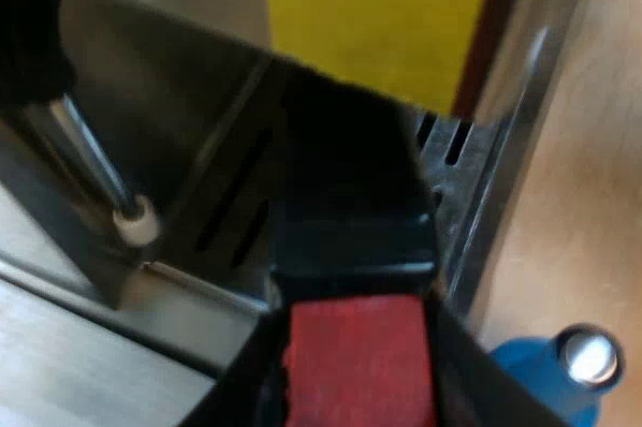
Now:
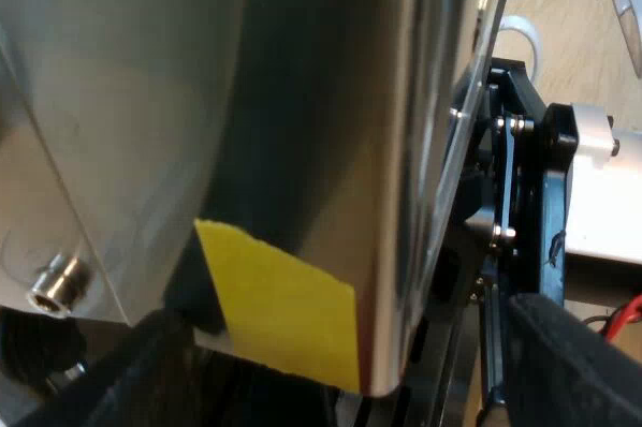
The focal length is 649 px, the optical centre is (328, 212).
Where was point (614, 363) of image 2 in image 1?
on the gripper
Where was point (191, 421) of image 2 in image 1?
on the gripper
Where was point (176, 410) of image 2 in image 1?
on the gripper
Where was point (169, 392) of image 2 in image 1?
on the gripper
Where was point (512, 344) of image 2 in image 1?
on the gripper
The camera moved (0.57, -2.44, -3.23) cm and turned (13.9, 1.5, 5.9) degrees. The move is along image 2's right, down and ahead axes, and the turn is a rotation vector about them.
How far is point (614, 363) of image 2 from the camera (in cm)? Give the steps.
Match in image 1: it moves with the camera, so can't triangulate
Depth by eye ≈ 9.2 cm
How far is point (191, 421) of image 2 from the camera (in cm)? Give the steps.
Match in image 1: it moves with the camera, so can't triangulate
Depth by eye ≈ 11.9 cm
